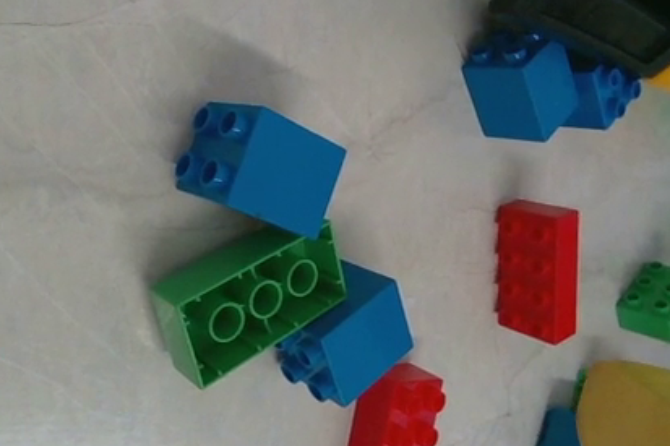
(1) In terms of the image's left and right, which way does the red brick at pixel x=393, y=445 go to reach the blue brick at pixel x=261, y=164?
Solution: left
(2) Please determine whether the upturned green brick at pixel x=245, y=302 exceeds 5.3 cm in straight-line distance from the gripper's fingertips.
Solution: yep
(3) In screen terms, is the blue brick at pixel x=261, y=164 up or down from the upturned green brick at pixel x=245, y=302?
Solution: up
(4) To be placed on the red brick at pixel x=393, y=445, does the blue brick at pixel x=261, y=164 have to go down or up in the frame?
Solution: down
